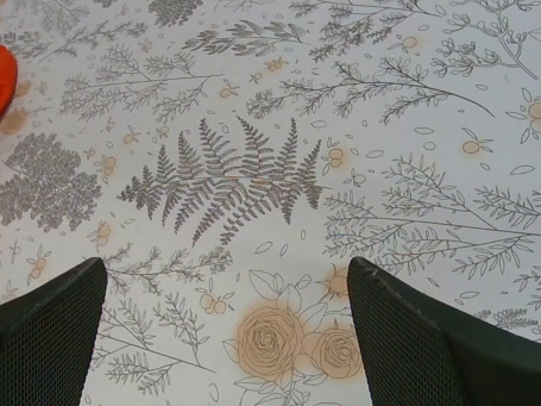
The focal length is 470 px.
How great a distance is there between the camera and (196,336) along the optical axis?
0.284m

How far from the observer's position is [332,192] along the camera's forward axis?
0.295m

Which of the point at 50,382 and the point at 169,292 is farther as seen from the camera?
the point at 169,292

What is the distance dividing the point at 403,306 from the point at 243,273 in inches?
7.65

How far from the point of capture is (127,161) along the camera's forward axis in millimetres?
361

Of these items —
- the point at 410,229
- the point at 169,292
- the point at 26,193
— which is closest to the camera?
the point at 410,229

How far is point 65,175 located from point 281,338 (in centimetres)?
23.1

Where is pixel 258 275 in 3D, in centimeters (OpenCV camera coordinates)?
(-0.8, 4.5, 28.8)

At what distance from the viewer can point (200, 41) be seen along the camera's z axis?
1.275 ft

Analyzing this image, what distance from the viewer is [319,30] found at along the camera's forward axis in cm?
35.1

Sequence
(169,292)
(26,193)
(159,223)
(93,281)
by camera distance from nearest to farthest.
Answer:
(93,281)
(169,292)
(159,223)
(26,193)

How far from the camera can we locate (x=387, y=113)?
0.305 meters

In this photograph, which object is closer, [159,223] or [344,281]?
[344,281]

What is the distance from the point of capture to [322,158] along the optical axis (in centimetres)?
30.7

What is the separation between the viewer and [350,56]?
0.333 metres

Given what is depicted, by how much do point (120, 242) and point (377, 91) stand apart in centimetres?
20.6

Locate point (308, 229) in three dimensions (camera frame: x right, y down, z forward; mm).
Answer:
(23, 16, 290)

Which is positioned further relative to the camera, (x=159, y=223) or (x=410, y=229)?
(x=159, y=223)

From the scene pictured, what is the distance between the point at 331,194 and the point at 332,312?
0.239 ft

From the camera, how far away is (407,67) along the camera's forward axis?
314 millimetres

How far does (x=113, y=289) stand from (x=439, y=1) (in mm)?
298

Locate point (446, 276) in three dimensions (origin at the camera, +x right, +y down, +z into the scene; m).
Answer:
(0.092, 0.039, 0.255)

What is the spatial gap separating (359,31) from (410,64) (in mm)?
49
